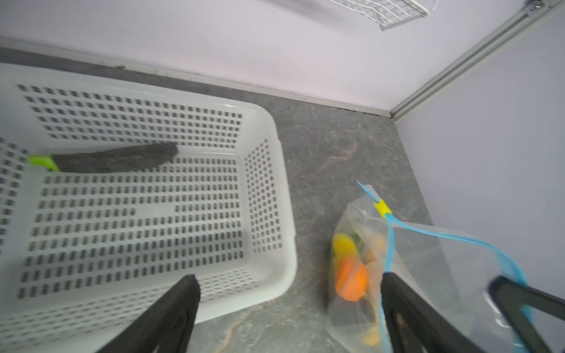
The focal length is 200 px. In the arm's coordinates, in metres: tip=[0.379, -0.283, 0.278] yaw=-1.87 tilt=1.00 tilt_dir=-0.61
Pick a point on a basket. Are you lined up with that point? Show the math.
Basket: at (275, 199)
Where the gripper would land if lowered straight down: (214, 283)
Error right in the picture ≈ 0.068 m
Error up in the picture ≈ 0.107 m
Picture right, in the arm's axes = (cos(yaw), sin(yaw)) = (cos(-1.87), sin(-1.87)) = (-0.295, -0.956)
Picture up, in the arm's axes = (-sin(yaw), cos(yaw)) = (0.956, -0.295)
Move = error right * picture right + error up * picture up = 0.068 * (-0.295, -0.956) + 0.107 * (0.956, -0.295) = (0.082, -0.097) m
New position = tip + move = (0.379, -0.283) + (0.082, -0.097) = (0.461, -0.380) m
Length of the move = sqrt(0.082^2 + (-0.097)^2) = 0.127 m
Lined up (within 0.02 m)? 0.127 >= 0.02, so no
